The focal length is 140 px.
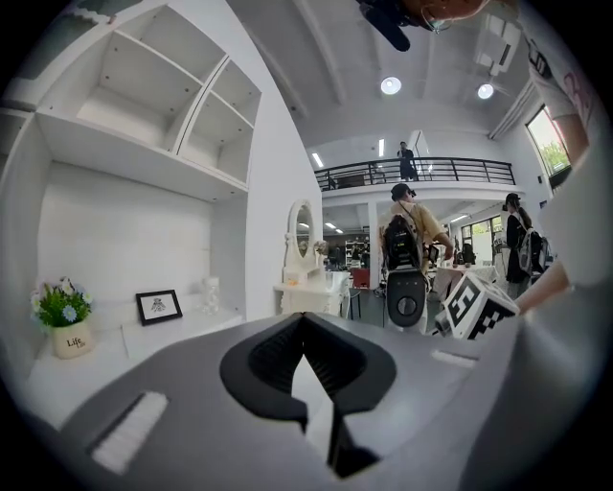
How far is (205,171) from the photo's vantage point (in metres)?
0.359

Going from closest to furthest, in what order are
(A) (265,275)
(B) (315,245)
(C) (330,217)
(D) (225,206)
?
(D) (225,206)
(A) (265,275)
(B) (315,245)
(C) (330,217)

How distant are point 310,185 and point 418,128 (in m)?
5.004

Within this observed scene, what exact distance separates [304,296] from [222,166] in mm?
953

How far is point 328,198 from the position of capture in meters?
4.280

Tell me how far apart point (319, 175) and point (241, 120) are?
4.544m

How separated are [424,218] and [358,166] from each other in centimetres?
373.6

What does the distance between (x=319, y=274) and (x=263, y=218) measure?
913mm

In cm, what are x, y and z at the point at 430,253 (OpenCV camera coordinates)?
(108.7, 8.8, 100.6)

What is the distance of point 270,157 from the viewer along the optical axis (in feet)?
3.466

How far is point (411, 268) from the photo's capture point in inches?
41.22

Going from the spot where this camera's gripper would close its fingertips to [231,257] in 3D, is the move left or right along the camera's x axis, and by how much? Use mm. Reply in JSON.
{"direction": "left", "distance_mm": 300}

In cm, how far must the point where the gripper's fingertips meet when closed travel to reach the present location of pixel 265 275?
95.3

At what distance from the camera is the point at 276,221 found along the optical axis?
1142mm

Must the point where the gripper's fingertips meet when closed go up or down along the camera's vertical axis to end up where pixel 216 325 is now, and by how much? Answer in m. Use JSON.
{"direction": "down", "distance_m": 0.224}

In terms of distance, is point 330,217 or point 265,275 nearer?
point 265,275

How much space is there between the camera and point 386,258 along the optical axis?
1.207m

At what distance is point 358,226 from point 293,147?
14.697 ft

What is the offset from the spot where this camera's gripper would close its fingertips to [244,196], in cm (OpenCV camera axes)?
(-24.3, -24.2, 42.7)

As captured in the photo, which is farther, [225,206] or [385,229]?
[385,229]

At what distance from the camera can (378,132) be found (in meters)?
3.785

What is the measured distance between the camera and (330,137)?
4.321 metres

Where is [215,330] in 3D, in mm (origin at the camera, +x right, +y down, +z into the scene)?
(-292, 289, 394)

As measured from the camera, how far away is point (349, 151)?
4.490 meters

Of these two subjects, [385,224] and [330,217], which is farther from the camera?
[330,217]

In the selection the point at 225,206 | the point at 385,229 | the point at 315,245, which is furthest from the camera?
the point at 315,245

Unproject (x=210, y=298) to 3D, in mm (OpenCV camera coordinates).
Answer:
(-353, 209, 471)
